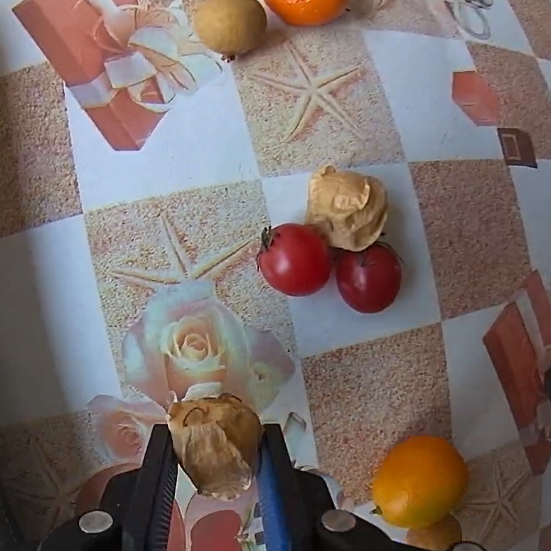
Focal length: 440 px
Is the dry brown husk fruit at [215, 446]'s width bigger than 4 cm? (yes/no) No.
how far is it the orange at [421, 480] to the brown round fruit at [228, 24]
Round it. 18 cm.
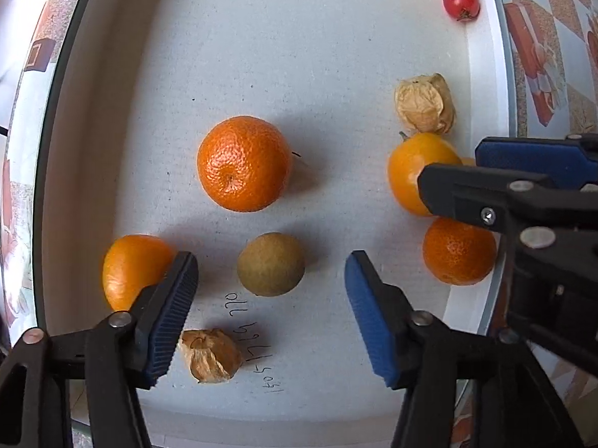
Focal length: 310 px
Is the brown round fruit's width bigger than 6 cm? (yes/no) No.
how far is it the brown round fruit at [271, 263] to the white tray at [278, 0]
Round it. 13 cm.
